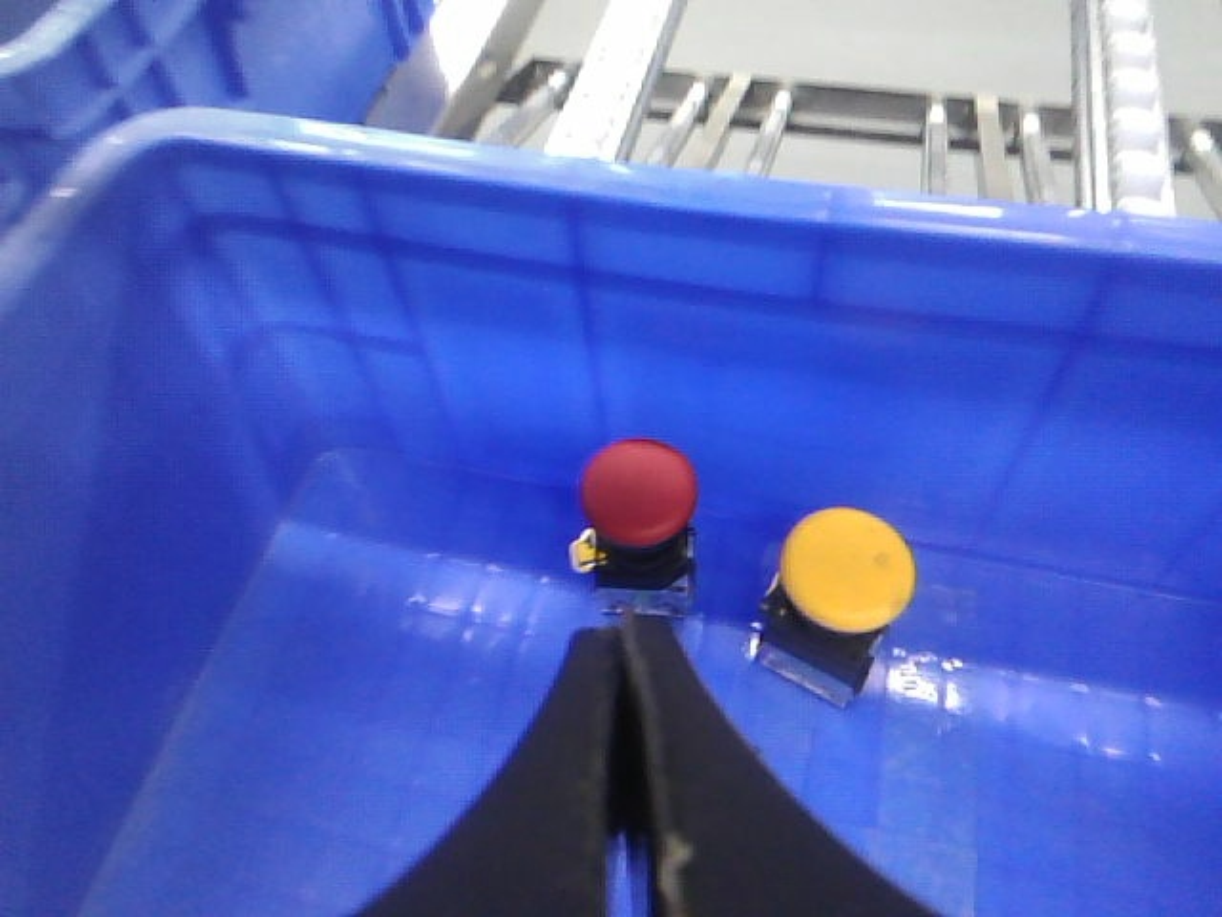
- Where along the depth axis is the red button at (638, 486), counting from the camera?
- Estimated at 0.291 m.
- How wide is the red button at (638, 486), for grasping purposes?
- 0.036 m
- Before the grasp: does the yellow button at (846, 564) fit within a 0.02 m grip aperture? Answer yes or no.
- No
- Measure how far the red button at (638, 486) and the yellow button at (846, 564) are from each other.
- About 0.067 m, straight-line.
